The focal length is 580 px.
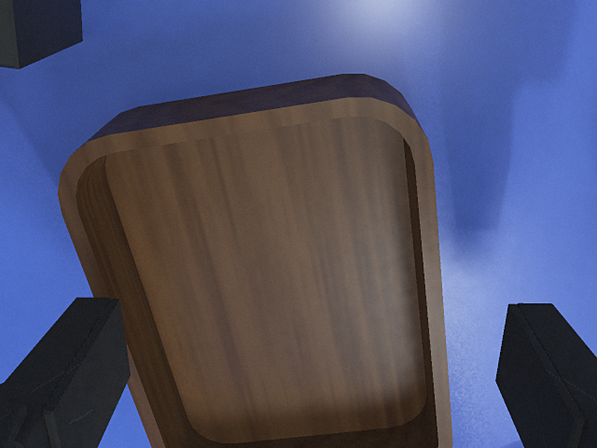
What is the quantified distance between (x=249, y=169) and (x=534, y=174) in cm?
7.0

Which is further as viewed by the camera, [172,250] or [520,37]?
[172,250]

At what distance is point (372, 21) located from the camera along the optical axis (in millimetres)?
128

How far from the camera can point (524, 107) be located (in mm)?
135

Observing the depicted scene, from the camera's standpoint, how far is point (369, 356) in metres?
0.165

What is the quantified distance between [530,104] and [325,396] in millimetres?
99

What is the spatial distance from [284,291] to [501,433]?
8.6 cm

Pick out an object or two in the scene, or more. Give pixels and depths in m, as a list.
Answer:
- tray [270,265]: 0.153 m

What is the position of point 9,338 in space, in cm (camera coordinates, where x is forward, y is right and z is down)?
(17.1, -8.4, 3.3)

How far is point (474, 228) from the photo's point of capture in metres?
0.150

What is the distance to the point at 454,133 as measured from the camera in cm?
13.9

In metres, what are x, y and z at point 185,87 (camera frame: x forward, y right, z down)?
(0.136, -0.026, -0.032)

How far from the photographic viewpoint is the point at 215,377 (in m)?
0.171

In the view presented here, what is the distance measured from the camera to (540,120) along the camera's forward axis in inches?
5.38

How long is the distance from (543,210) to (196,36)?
3.74 inches

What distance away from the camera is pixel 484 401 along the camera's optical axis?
0.576 feet
